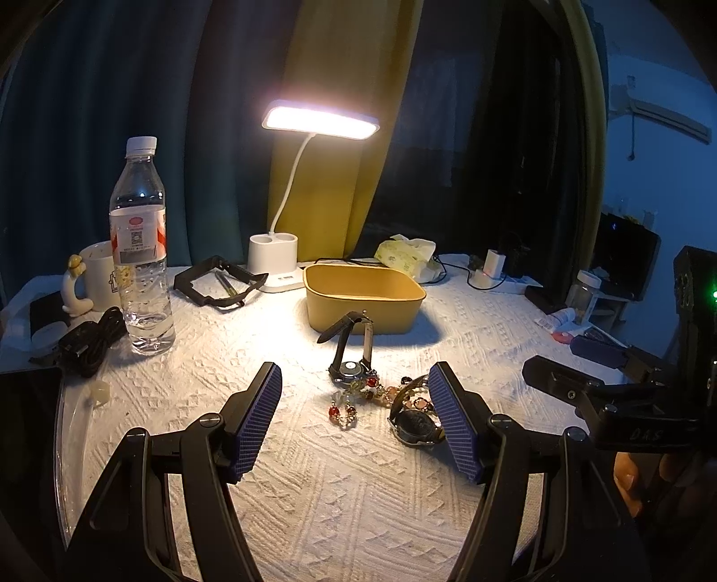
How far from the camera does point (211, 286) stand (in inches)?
16.12

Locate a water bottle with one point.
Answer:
(138, 250)

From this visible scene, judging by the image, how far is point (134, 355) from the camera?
0.746 ft

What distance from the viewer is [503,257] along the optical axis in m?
0.56

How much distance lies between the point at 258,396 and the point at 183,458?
0.125 feet

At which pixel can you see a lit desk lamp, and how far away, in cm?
[321,119], 28.2 cm

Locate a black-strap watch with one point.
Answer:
(350, 358)

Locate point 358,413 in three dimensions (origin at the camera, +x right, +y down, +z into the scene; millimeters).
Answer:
(3, 111, 236)

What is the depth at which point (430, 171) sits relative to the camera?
2.585 ft

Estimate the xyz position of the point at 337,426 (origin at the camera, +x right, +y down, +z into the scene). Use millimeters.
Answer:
(-16, 116, 219)

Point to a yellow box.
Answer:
(364, 297)

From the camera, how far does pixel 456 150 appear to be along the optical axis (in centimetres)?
83.7

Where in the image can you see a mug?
(96, 273)

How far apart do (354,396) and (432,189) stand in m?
0.75

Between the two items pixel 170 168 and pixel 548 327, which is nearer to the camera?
pixel 170 168

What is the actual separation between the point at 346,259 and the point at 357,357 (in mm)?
342

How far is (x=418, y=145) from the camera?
2.412 ft

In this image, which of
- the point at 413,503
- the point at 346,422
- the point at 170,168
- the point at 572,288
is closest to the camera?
the point at 413,503

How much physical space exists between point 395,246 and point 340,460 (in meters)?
0.45

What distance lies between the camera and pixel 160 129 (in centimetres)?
31.0

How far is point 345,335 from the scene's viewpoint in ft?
0.86

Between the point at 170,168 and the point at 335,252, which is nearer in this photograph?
the point at 170,168
